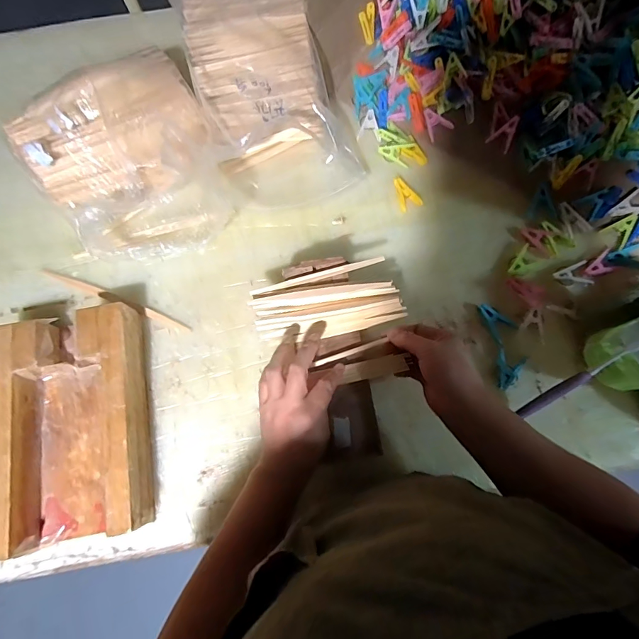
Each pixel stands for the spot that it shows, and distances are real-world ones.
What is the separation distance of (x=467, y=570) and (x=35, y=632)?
2055mm

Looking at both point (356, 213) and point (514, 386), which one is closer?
point (514, 386)

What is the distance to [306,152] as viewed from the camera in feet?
2.05

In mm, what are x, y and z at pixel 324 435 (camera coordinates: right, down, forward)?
(5, 121, 422)

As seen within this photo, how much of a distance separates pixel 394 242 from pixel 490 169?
0.19m

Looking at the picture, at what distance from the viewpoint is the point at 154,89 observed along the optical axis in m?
0.56

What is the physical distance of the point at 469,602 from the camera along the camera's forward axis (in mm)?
196

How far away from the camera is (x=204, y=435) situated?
1.703 feet

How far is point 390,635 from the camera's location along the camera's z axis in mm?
191

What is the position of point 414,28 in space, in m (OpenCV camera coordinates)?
(0.151, -0.463, 0.645)

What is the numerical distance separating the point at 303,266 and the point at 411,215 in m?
0.20

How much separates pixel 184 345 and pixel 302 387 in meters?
0.22

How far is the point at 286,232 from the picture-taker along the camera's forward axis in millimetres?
602

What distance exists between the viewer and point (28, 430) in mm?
506

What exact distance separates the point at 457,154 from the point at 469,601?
594 millimetres

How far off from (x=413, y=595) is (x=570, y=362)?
17.52 inches

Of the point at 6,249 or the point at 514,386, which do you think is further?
the point at 6,249

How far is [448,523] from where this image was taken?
0.25 metres

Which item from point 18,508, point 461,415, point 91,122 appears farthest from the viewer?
point 91,122

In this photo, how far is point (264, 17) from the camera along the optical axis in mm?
556

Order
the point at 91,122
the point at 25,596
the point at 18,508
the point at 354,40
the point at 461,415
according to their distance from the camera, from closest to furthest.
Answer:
the point at 461,415 < the point at 18,508 < the point at 91,122 < the point at 354,40 < the point at 25,596

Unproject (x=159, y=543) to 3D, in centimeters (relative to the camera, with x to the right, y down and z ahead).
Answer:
(-19.9, 27.9, 50.4)
